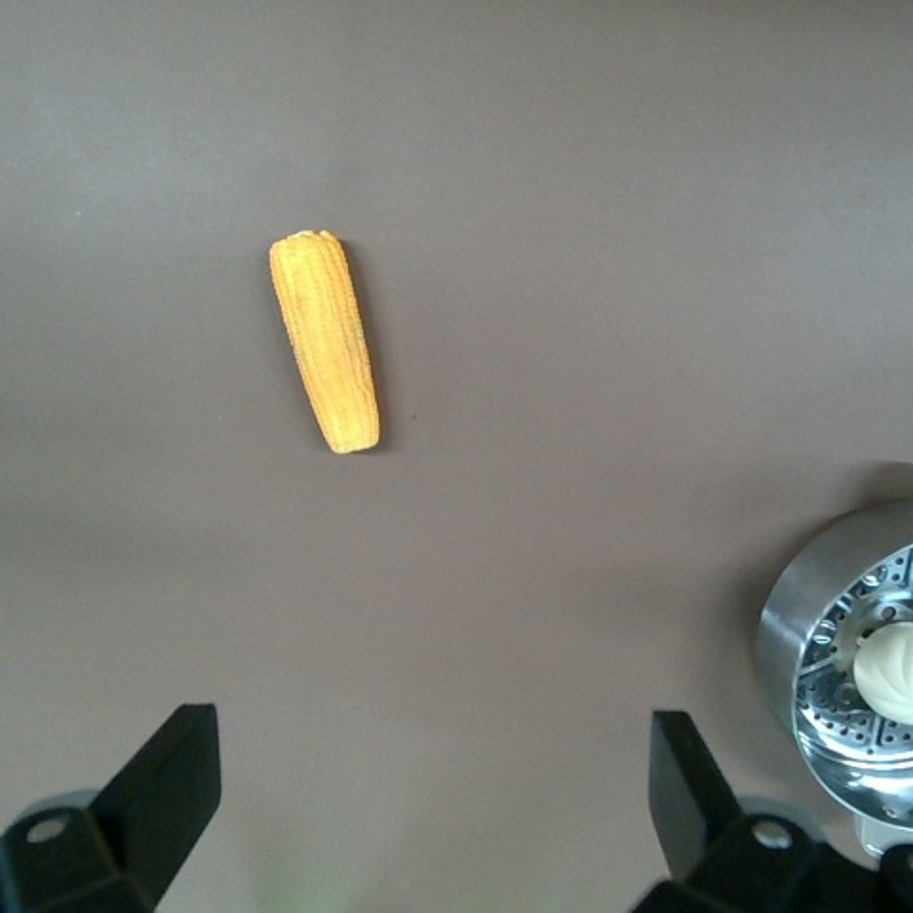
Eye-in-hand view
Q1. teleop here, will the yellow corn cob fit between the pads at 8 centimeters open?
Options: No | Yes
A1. Yes

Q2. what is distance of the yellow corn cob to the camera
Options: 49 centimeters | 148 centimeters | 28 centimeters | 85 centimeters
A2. 49 centimeters

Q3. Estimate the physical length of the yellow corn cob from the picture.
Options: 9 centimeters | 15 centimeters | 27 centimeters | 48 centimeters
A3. 15 centimeters

